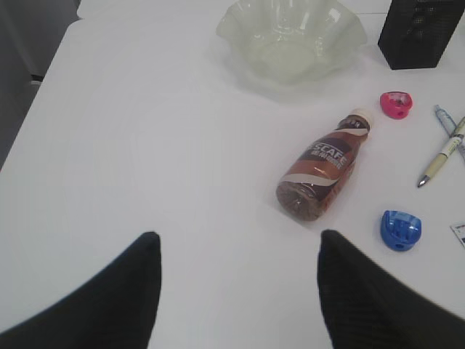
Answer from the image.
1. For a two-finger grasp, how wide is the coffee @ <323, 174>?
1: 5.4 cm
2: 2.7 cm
1
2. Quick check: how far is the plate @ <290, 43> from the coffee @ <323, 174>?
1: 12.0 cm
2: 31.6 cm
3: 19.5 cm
2
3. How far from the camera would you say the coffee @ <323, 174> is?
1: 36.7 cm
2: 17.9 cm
1
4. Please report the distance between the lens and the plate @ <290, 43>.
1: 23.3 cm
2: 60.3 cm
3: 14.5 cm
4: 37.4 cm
2
